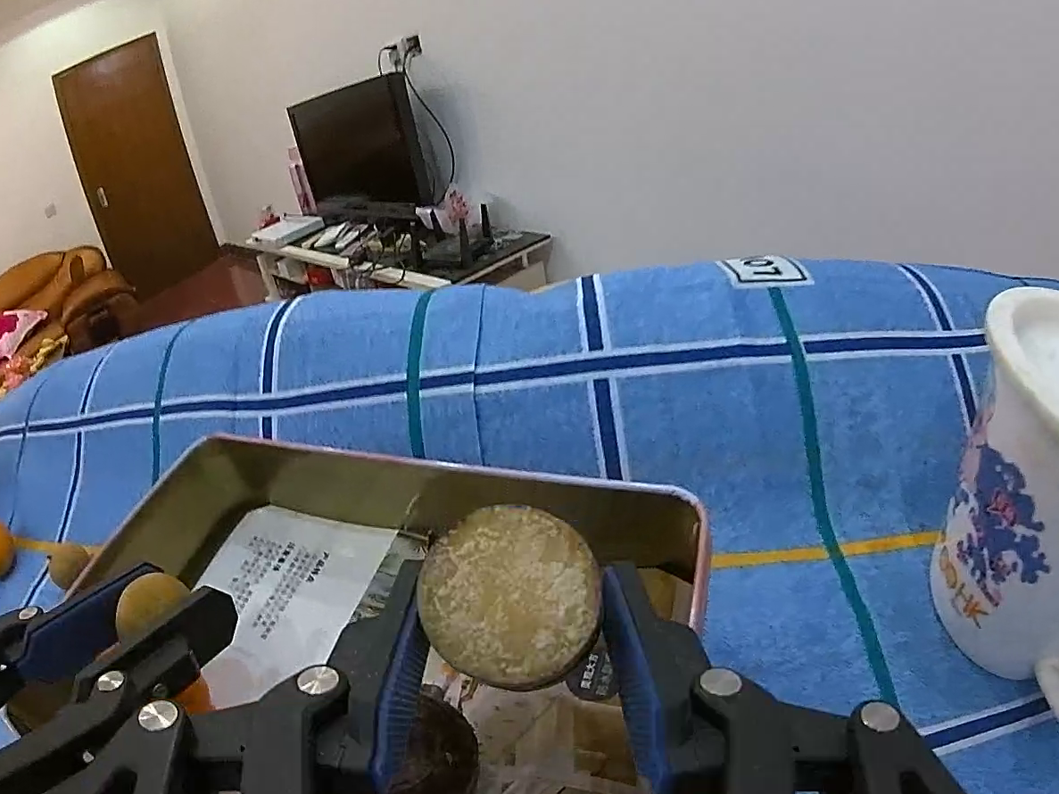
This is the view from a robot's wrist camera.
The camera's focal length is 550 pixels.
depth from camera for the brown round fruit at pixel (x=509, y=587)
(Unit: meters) About 0.100 meters.
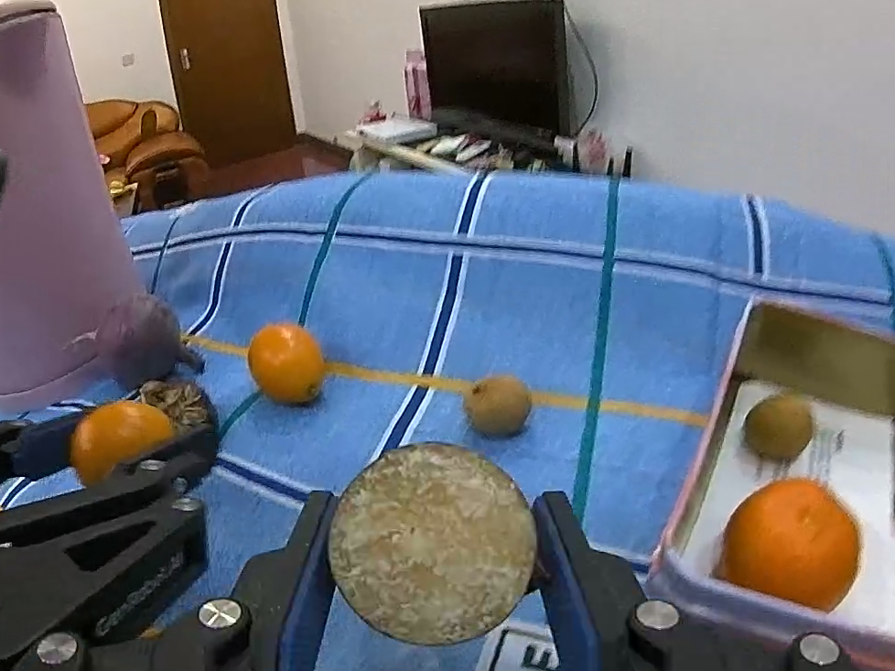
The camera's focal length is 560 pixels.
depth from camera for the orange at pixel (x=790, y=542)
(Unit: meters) About 0.128 meters.
